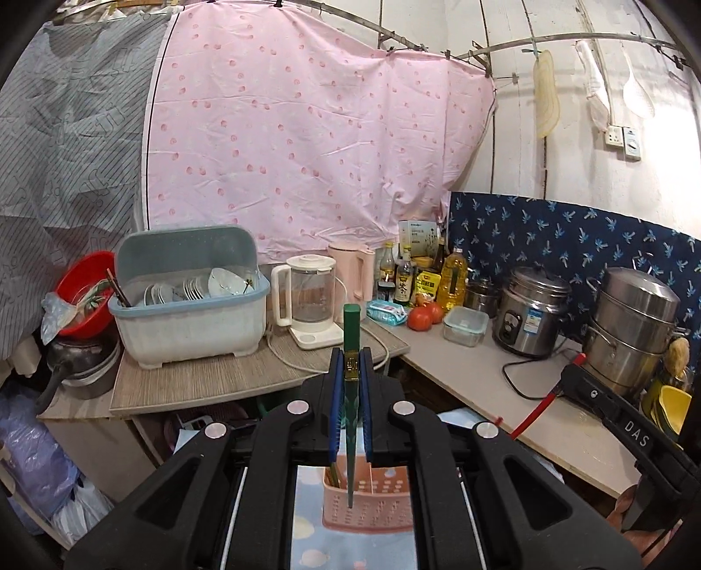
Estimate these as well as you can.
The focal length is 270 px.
[request] how far apart the spot at x=451, y=367 and the spot at x=458, y=117
Give it in centimeters. Reply in plain English.
[reply] About 107.7cm.
[request] Now find how far the spot at x=451, y=259 is from the spot at x=175, y=324. Give it in centimeters. Reply in plain English.
[reply] Somewhere around 91.2cm.
[request] For this image, determine the depth of the spot at x=419, y=213. Give it in centimeters. Reply in plain English.
[reply] That's 123.1cm.
[request] the camera and the spot at x=458, y=117 less than 180cm apart?
[reply] yes
[request] What's the distance from my viewpoint to the spot at x=451, y=259 (centimeters)? Reply in plain English.
[reply] It's roughly 96.0cm from the lens.
[request] Is distance camera to the spot at x=431, y=251 smaller than 90cm?
[reply] no
